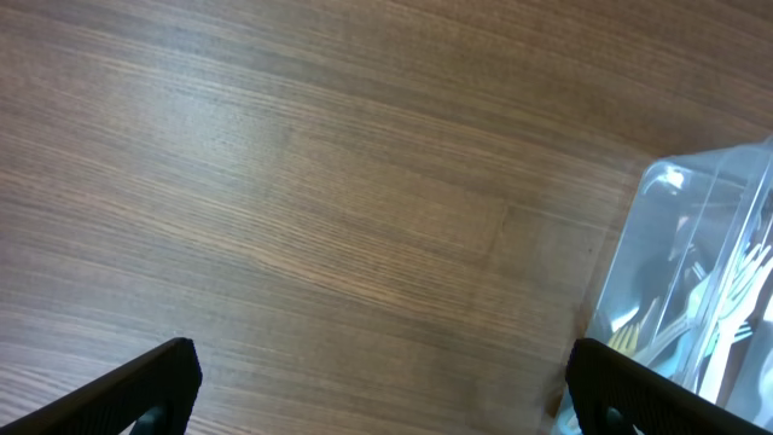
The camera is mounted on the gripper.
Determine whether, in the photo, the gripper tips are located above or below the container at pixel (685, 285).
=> Below
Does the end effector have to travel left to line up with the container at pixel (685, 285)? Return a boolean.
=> False
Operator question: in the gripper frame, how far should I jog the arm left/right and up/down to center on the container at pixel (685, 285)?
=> Right by 23.2 centimeters / down by 10.7 centimeters
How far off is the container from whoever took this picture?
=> 30.1 centimeters
